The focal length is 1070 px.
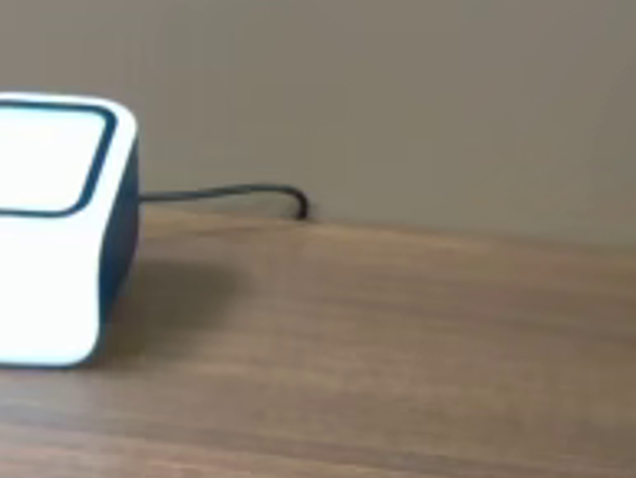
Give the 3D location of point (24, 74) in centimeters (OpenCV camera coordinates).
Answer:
(-16.4, -9.3, 64.2)

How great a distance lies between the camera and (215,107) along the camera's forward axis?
24.77 inches

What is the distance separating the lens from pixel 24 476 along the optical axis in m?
0.419

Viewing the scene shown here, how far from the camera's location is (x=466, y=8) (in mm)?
579

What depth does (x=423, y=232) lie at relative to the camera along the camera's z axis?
2.075 ft

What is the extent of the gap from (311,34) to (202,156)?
0.100 m

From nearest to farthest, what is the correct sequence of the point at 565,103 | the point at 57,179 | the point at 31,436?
the point at 31,436 < the point at 57,179 < the point at 565,103

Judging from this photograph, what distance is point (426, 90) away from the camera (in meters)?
0.601

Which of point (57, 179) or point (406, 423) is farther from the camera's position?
point (57, 179)

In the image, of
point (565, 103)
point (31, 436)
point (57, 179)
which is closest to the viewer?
point (31, 436)

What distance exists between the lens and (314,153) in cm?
63.0

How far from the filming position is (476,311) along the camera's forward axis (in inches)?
21.38

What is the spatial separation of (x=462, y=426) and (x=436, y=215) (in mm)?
205

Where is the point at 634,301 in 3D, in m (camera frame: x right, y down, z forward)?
(0.170, 0.033, 0.557)

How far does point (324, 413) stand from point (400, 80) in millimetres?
222

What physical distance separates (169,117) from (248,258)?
10.2 cm

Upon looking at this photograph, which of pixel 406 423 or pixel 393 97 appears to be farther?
pixel 393 97

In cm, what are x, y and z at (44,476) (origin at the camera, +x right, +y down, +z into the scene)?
(-10.3, 9.1, 41.9)

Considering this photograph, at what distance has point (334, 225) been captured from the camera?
24.99 inches

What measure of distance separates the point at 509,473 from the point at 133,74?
0.333 metres

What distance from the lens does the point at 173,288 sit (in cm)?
56.2

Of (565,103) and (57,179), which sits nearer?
(57,179)

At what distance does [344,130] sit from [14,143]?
0.608 ft
